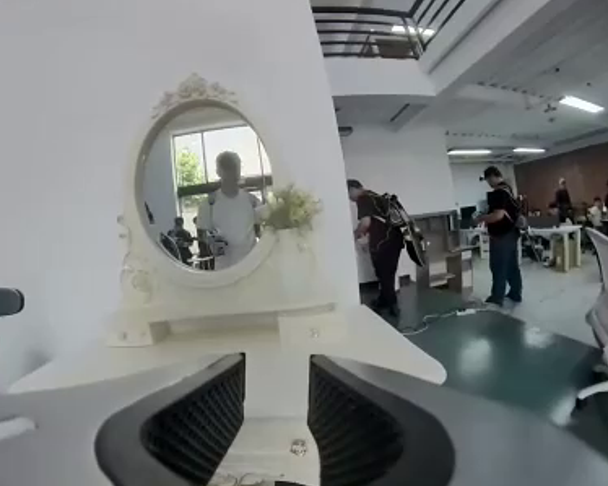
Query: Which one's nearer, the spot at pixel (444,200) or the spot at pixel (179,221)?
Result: The spot at pixel (179,221) is nearer the lens.
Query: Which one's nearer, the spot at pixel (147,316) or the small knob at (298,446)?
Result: The nearer one is the small knob at (298,446).
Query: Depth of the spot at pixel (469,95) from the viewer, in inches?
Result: 108.9 inches, roughly.
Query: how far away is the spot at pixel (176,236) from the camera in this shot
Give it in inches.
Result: Estimated at 31.9 inches.
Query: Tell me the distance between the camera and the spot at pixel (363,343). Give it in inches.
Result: 24.7 inches from the camera.
